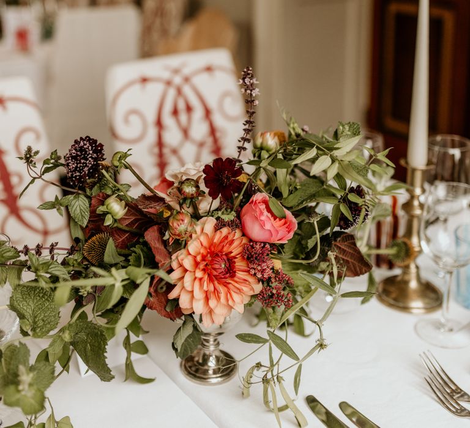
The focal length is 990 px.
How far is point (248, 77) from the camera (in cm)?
102.1
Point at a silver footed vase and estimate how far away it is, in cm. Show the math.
Pixel: (212, 355)
Endpoints: (201, 383), (233, 310)
Apparent size = √((233 − 201)² + (383 − 310)²) = 80 px
Physical size ≈ 9.1 cm
Distance from the camera = focal length × physical size / apparent size = 990 × 9.1 / 80 = 112.6 cm
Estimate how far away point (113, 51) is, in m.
2.568
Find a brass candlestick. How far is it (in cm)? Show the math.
Pixel: (409, 277)
Endpoints: (409, 311), (414, 167)
Apparent size = √((414 − 409)² + (311 − 167)²) = 144 px
Physical size ≈ 18.3 cm
Distance from the camera = focal length × physical size / apparent size = 990 × 18.3 / 144 = 125.8 cm
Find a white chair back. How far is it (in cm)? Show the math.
Pixel: (88, 68)
Endpoints: (62, 150), (108, 7)
Apparent size = √((108 − 62)² + (150 − 7)²) = 150 px
Physical size ≈ 38.8 cm
Distance from the camera = focal length × physical size / apparent size = 990 × 38.8 / 150 = 256.1 cm
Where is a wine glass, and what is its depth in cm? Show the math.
Pixel: (449, 158)
Endpoints: (446, 134), (451, 181)
Apparent size = √((451 − 446)² + (181 − 134)²) = 47 px
Physical size ≈ 6.6 cm
Distance from the camera = focal length × physical size / apparent size = 990 × 6.6 / 47 = 139.0 cm
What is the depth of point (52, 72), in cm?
261.1
